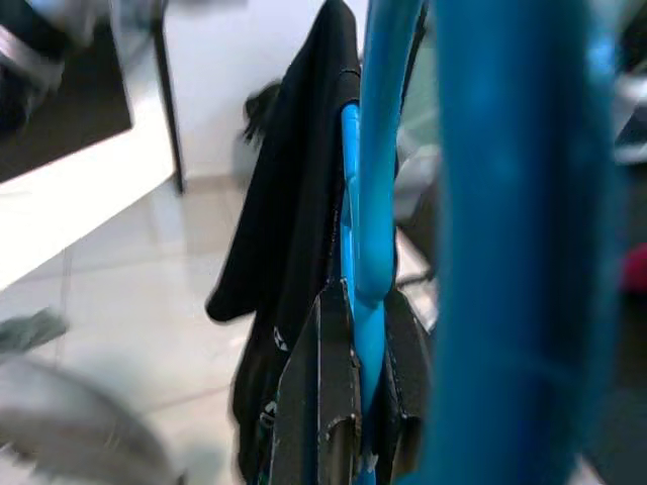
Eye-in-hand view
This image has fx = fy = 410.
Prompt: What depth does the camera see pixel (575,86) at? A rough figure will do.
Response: Close to 5cm.

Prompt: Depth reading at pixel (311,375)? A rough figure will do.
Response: The camera is 7cm from pixel (311,375).

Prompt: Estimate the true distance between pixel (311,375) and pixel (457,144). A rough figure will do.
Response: Looks like 4cm.

